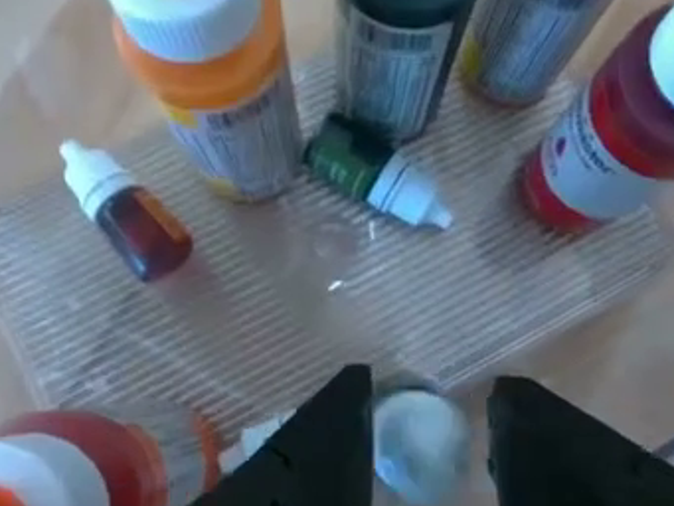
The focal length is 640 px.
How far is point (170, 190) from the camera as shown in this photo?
0.211 meters

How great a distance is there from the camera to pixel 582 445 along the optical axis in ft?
0.240

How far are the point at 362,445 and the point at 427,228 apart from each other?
137 mm

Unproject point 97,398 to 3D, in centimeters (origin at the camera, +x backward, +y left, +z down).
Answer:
(-19.7, 7.2, 4.4)

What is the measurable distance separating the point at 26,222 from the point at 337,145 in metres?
0.101

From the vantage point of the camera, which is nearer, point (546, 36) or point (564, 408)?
point (564, 408)

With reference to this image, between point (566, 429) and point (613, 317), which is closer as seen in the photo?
point (566, 429)

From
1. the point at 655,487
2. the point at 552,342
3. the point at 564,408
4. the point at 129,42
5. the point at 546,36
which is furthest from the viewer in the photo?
the point at 552,342

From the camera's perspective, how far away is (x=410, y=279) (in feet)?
0.670

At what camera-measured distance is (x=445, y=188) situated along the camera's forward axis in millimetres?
211

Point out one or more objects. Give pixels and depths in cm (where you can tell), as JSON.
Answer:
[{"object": "orange-capped bottle", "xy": [202, 42], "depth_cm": 12.6}, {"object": "small whitish bottle", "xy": [416, 445]}, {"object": "red-tipped bottle", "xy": [673, 89], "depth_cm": 12.4}]

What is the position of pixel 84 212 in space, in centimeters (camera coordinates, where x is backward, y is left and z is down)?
(-21.0, 8.0, -1.3)

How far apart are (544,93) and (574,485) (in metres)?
0.172

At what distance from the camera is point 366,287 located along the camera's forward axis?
204mm

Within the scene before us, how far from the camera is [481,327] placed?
201 mm

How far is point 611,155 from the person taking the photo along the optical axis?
0.483ft

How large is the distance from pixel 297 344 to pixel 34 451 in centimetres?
11.1

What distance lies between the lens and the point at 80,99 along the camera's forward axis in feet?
0.715
